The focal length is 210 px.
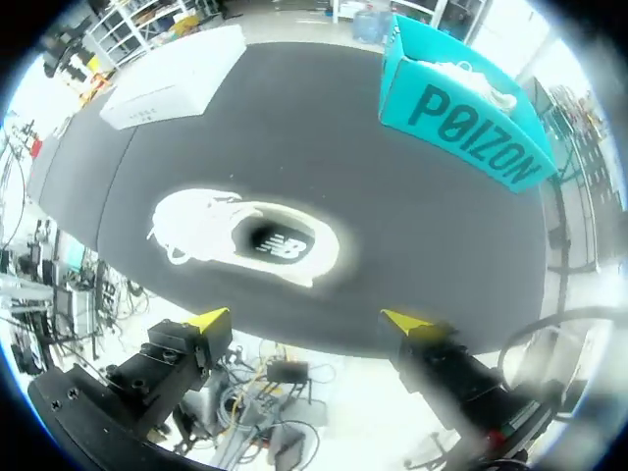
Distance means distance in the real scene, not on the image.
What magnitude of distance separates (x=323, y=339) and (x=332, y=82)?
48.9 centimetres

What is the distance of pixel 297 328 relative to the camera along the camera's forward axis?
28.5 centimetres

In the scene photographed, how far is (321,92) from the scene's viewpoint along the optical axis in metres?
0.347

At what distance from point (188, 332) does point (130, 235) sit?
0.409m

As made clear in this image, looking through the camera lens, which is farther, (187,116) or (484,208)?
(187,116)

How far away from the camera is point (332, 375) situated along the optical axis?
2.824 feet

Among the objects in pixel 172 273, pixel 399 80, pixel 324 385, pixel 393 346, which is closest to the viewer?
pixel 393 346

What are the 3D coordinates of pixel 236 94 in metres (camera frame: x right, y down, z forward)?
(-0.155, -0.314, 0.355)

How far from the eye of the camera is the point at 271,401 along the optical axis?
0.781 metres

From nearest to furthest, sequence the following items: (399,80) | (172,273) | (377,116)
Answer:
1. (399,80)
2. (172,273)
3. (377,116)

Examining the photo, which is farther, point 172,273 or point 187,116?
point 187,116

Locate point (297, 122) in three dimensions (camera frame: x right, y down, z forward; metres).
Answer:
(-0.019, -0.211, 0.335)

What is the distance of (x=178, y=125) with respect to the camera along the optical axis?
0.349 metres

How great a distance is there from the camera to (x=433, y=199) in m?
0.308

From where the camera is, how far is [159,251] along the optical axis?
307 mm

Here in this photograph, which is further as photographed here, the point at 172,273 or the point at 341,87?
the point at 341,87

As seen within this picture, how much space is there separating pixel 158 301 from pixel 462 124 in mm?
1576

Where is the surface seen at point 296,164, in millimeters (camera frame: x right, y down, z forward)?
(-18, -120, 321)

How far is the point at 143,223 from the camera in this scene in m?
0.317

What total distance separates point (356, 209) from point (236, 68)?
472mm

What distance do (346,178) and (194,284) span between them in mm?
300

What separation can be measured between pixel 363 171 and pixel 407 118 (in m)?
0.135

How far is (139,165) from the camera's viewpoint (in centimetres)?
33.9
